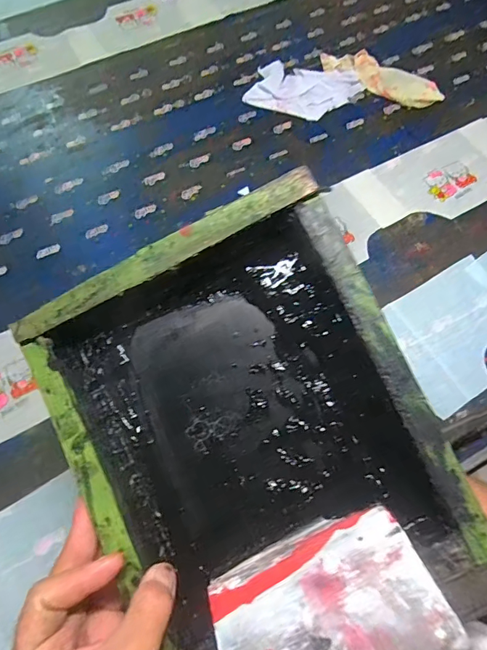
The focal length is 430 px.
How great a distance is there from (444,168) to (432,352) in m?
0.321

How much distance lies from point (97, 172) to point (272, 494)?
1.890 ft

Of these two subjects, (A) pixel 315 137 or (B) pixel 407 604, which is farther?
(A) pixel 315 137

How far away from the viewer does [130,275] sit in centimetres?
28.5

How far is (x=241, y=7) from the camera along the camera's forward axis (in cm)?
86.2

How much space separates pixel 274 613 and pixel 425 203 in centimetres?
59.2

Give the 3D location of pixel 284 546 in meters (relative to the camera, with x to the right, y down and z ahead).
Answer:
(0.026, 0.143, 0.279)

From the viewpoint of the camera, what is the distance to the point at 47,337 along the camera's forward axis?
0.973 ft

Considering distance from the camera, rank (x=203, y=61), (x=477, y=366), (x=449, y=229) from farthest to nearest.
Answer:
(x=203, y=61)
(x=449, y=229)
(x=477, y=366)

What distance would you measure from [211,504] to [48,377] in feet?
0.474

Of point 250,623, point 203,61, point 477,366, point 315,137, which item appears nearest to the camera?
point 250,623

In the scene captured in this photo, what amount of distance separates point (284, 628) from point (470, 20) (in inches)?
41.79

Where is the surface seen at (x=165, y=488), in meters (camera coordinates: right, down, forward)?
(-0.057, 0.118, 0.314)

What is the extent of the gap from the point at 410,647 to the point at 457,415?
0.358 meters

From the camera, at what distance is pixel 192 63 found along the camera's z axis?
0.793 m

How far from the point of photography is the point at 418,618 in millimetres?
219

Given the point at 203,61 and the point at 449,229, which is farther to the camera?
the point at 203,61

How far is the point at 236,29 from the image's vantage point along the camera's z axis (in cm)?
83.5

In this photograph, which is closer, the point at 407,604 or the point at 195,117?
the point at 407,604

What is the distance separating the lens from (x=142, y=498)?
1.021 ft

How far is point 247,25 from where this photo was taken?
84.4cm

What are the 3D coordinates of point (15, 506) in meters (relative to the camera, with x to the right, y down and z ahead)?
(-0.245, 0.195, 0.465)

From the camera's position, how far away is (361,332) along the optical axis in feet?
0.880
